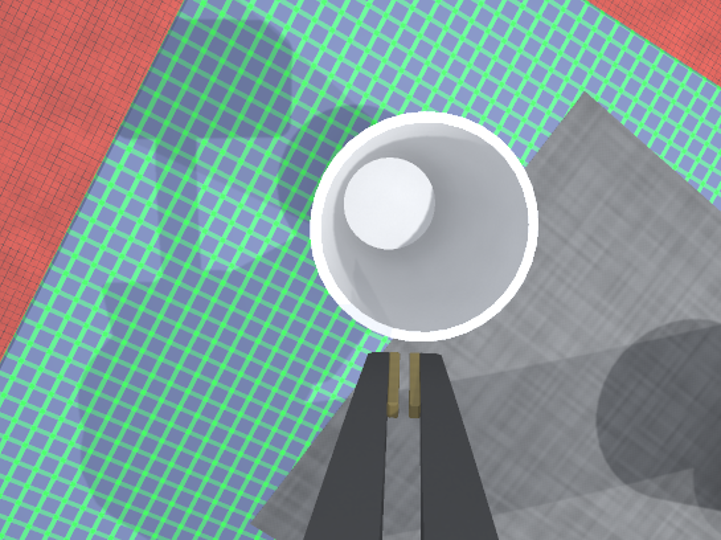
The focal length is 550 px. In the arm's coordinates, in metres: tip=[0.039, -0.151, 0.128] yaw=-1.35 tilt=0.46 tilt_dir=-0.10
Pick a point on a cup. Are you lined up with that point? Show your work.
Cup: at (424, 226)
Going straight down, the gripper lands at: (379, 297)
Gap right in the picture ≈ 0.028 m
Gap up in the picture ≈ 0.015 m
Picture right, in the arm's axes = (cos(yaw), sin(yaw)) = (cos(-1.35), sin(-1.35)) = (0.219, -0.976)
Picture up, in the arm's axes = (-sin(yaw), cos(yaw)) = (0.976, 0.219)
Move = gap right × picture right + gap up × picture up = 0.028 × (0.219, -0.976) + 0.015 × (0.976, 0.219) = (0.021, -0.024) m
New position = tip + move = (0.039, -0.151) + (0.021, -0.024) = (0.060, -0.175) m
Distance to move = √(0.021² + (-0.024)²) = 0.032 m
Lined up (within 0.02 m)? 0.032 ≥ 0.02, so no
